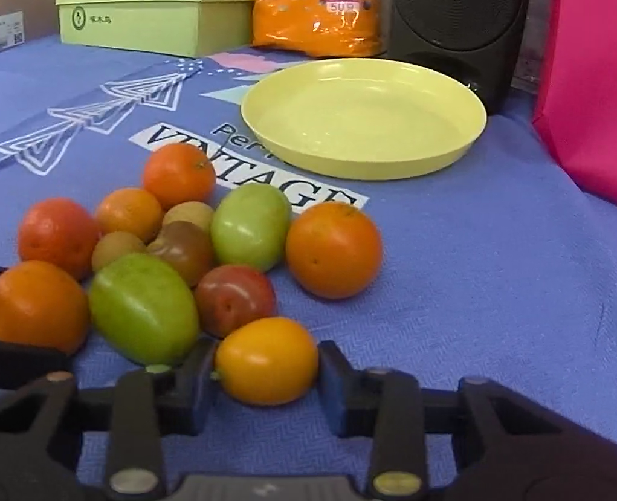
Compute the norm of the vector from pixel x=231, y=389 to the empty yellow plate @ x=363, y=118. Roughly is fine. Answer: 27 cm.
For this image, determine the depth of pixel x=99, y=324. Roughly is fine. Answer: 16 cm.
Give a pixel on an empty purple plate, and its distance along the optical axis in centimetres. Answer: Not found.
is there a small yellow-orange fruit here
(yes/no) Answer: Yes.
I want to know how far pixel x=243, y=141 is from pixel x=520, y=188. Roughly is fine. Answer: 20 cm.
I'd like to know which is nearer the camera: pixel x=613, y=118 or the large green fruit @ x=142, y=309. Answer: The large green fruit @ x=142, y=309.
